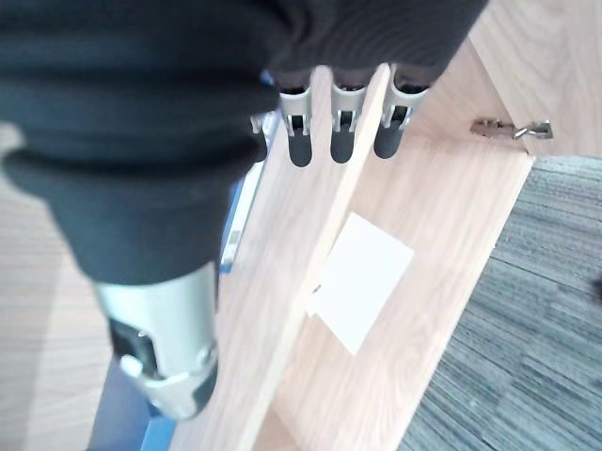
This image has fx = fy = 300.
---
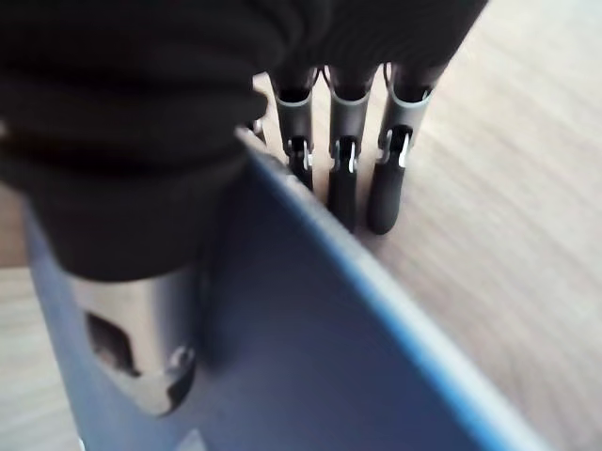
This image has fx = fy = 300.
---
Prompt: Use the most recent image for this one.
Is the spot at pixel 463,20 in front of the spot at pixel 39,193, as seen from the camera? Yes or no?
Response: No.

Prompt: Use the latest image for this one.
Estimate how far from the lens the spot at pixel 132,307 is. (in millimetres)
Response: Somewhere near 89 mm.

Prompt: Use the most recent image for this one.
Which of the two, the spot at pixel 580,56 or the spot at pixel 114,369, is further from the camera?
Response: The more distant is the spot at pixel 580,56.

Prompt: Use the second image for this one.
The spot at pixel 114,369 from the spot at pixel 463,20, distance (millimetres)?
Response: Estimated: 158 mm.

